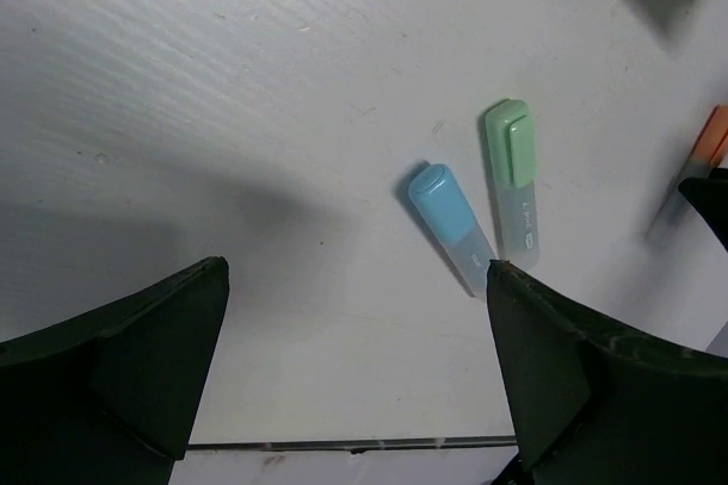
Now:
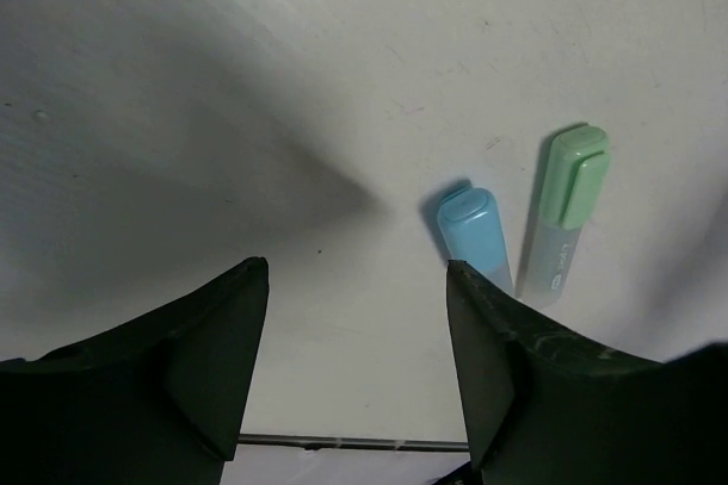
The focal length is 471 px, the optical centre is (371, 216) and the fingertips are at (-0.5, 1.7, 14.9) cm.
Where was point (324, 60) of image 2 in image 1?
[291, 83]
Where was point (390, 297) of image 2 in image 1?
[389, 277]
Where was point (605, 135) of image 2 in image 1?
[524, 103]
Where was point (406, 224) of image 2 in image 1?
[385, 206]
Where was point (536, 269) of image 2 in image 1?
[509, 232]
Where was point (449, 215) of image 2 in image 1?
[416, 188]
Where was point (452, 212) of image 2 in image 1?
[419, 186]
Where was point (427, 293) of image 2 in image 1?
[422, 265]
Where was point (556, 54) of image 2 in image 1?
[465, 48]
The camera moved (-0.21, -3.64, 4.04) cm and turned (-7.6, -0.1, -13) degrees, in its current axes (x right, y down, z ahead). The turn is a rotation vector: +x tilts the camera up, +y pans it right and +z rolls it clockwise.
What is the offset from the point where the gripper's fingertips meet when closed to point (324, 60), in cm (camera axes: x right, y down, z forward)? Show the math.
In image 1: (291, 83)
Lens distortion: small
Corrected for the turn = (291, 83) rotated by (7.6, 0.1, 13) degrees = (329, -3)
Disparity in y = -3 − 60 = -63 px
Pixels from centre = -3 − 216 = -219 px
Depth = (focal length × move down − pixels from centre × move ahead) ÷ disparity = (471 × (-3.64) − (-219) × 4.04) ÷ (-63) = (-1714.44 − (-884.76)) ÷ (-63) = -829.68 ÷ (-63) = 13.2 cm
Right of the camera = (x − centre x) × depth ÷ focal length = (324 − 371) × 13.2 ÷ 471 = -1.3 cm
Down from the camera = (y − centre y) × depth ÷ focal length = (60 − 216) × 13.2 ÷ 471 = -4.4 cm
Offset = (right, down, depth) − fingertips = (-1.3, -4.4, 13.2) − (-0.5, 1.7, 14.9) = (-0.8, -6.1, -1.7) cm
Between the fingers? no
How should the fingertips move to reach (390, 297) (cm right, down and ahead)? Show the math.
In image 1: (389, 277)
Lens distortion: small
Corrected for the turn = (389, 277) rotated by (7.6, 0.1, 13) degrees = (383, 217)
Disparity in y = 217 − 297 = -80 px
Pixels from centre = 217 − 216 = 1 px
Depth = (focal length × move down − pixels from centre × move ahead) ÷ disparity = (471 × (-3.64) − 1 × 4.04) ÷ (-80) = (-1714.44 − 4.04) ÷ (-80) = -1718.48 ÷ (-80) = 21.5 cm
Right of the camera = (x − centre x) × depth ÷ focal length = (390 − 371) × 21.5 ÷ 471 = 0.9 cm
Down from the camera = (y − centre y) × depth ÷ focal length = (297 − 216) × 21.5 ÷ 471 = 3.7 cm
Offset = (right, down, depth) − fingertips = (0.9, 3.7, 21.5) − (-0.5, 1.7, 14.9) = (1.4, 2.0, 6.6) cm
Between the fingers? no
